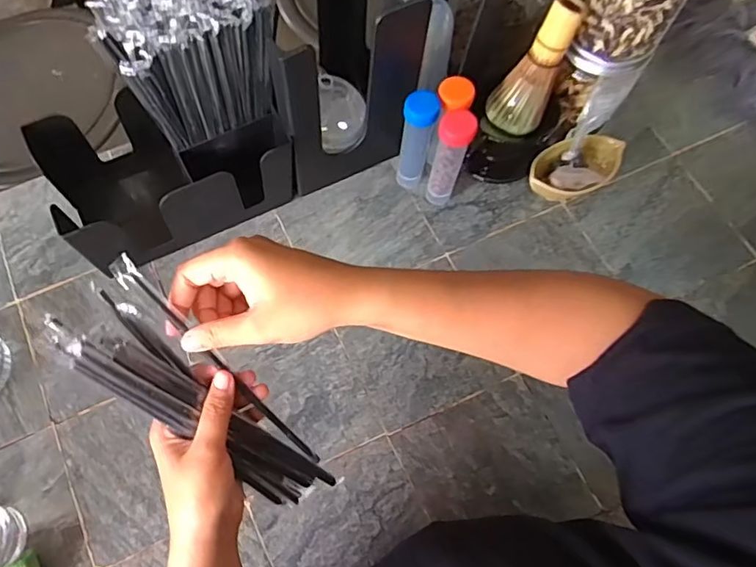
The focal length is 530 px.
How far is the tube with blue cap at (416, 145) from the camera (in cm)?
55.9
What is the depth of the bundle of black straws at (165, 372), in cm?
36.5
